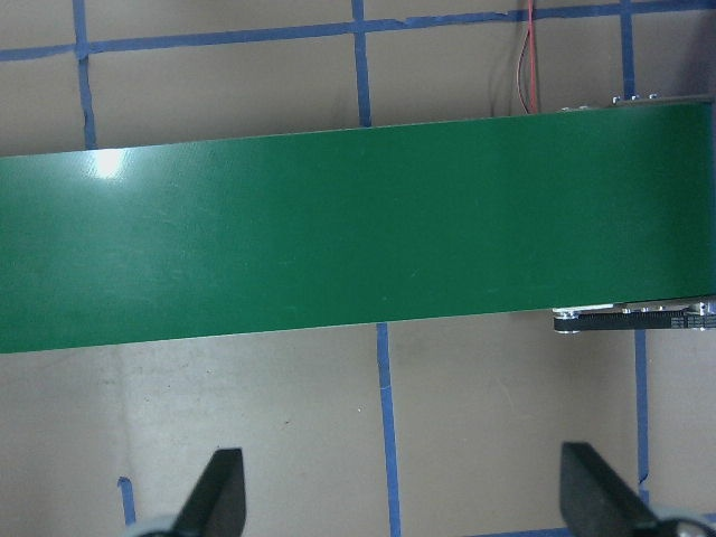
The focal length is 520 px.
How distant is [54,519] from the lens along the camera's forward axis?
0.480 meters

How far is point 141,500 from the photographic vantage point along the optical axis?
0.481 meters

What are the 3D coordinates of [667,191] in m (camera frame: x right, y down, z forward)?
(0.237, -0.060, 0.397)

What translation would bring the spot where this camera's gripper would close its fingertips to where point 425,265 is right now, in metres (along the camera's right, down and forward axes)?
(0.038, -0.061, 0.235)

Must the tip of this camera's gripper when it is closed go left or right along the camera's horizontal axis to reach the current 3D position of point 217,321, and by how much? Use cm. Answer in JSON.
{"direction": "left", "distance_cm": 12.0}

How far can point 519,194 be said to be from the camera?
1.290 ft

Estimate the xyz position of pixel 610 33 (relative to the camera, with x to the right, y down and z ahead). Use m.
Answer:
(0.220, -0.209, 0.454)

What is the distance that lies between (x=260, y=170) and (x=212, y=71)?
12.9 centimetres

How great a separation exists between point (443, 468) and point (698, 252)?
285 millimetres

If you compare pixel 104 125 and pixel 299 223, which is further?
pixel 104 125

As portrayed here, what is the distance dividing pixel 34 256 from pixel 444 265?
0.310 m

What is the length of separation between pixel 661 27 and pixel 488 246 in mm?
265

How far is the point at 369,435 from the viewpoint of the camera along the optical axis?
0.482 meters

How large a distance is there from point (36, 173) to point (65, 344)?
0.129 m

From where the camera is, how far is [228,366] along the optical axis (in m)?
0.473

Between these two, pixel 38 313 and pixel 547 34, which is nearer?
pixel 38 313

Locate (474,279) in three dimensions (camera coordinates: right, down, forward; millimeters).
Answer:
(88, 7, 397)

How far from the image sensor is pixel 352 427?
48.1cm

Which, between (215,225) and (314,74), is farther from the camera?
(314,74)

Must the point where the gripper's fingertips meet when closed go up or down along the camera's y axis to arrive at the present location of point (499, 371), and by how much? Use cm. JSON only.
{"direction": "down", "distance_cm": 3.6}

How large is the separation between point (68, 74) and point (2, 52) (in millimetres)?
60

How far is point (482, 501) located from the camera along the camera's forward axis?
1.608ft

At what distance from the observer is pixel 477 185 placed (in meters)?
0.391

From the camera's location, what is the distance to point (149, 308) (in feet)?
1.290

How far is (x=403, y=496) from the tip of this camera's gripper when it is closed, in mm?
363
